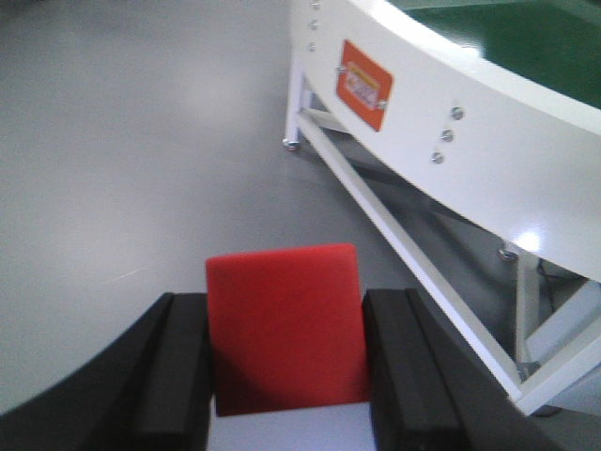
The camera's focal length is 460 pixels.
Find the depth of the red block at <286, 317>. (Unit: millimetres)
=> 111 mm
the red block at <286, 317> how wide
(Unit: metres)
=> 0.037 m
